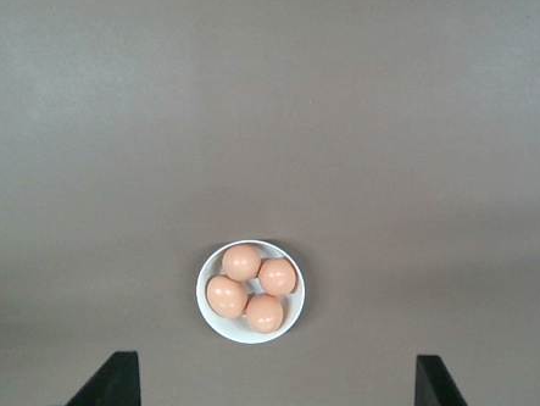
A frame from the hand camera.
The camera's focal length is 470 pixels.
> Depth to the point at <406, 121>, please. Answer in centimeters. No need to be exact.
53 centimeters.
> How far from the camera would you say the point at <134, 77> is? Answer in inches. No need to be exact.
21 inches.
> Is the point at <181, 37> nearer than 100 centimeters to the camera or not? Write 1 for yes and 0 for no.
1
